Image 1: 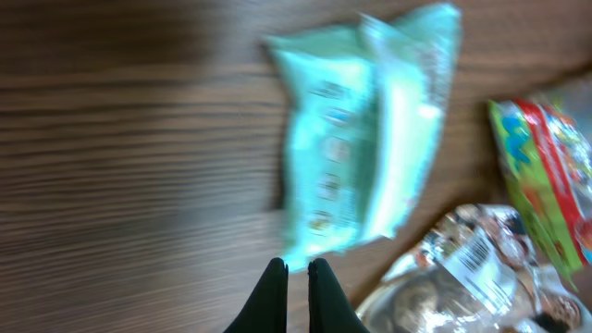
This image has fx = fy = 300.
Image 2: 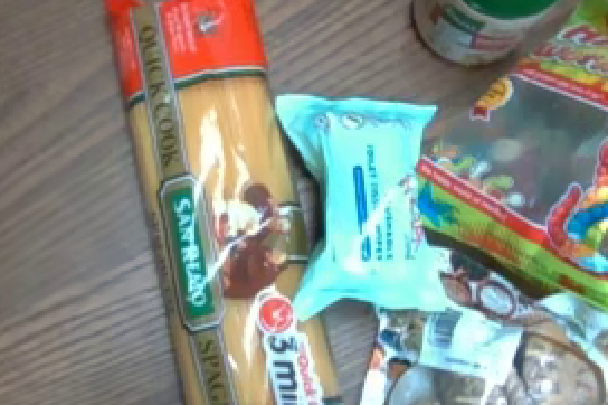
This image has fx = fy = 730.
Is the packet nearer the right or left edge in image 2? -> Right.
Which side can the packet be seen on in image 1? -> Right.
